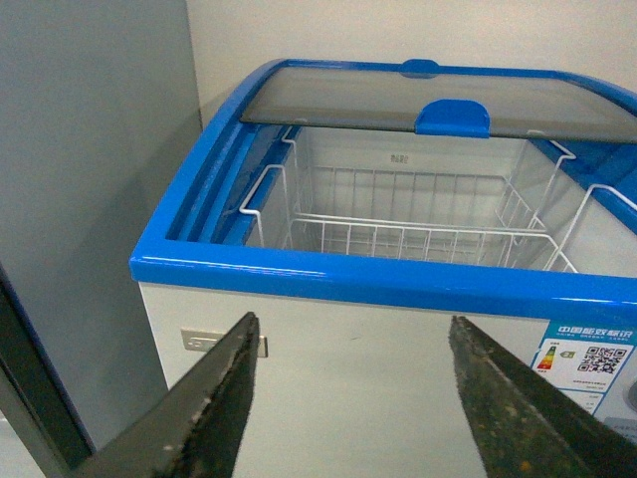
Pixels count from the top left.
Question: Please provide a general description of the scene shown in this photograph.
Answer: The photograph shows a white chest freezer with a bright blue rim and a sliding glass lid, standing against a pale wall. Wire baskets are visible inside it, and they appear to be empty. A grey panel stands to the left, and the dark, blurred jaws of a gripper appear at the bottom of the image.

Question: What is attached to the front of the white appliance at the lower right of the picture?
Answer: It is a white label bearing a colored energy rating and a QR code.

Question: Looking at the image, how far left or right of the fingertips is the fridge at pixel (378,280) (metres)? Just the number. Count right as positive.
Answer: 0.034

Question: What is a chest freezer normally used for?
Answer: A chest freezer is normally used for keeping food frozen.

Question: Would a 0.09 meters advance of the TCP along its approach vector fall short of the fridge at pixel (378,280)? Return a boolean.
Answer: true

